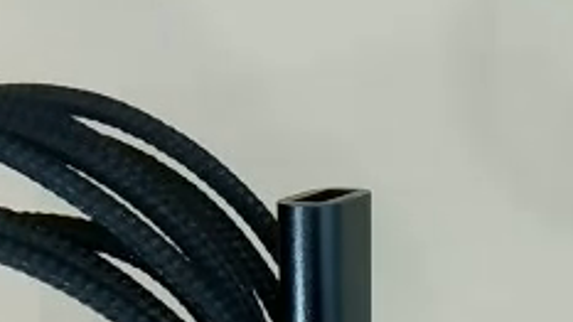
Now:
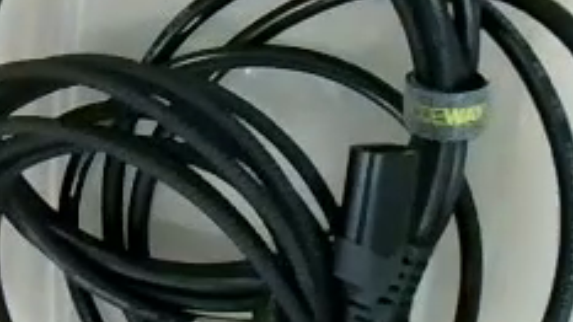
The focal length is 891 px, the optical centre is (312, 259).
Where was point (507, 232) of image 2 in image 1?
out of view
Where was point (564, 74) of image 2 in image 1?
out of view
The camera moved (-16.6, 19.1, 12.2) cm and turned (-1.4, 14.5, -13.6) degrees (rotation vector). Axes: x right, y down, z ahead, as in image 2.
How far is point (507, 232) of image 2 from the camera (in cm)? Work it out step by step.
Same point in image 1: out of view, so can't triangulate
Depth by eye ~ 27.6 cm
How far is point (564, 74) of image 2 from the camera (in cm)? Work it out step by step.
Same point in image 1: out of view, so can't triangulate
Depth by eye ~ 25.5 cm
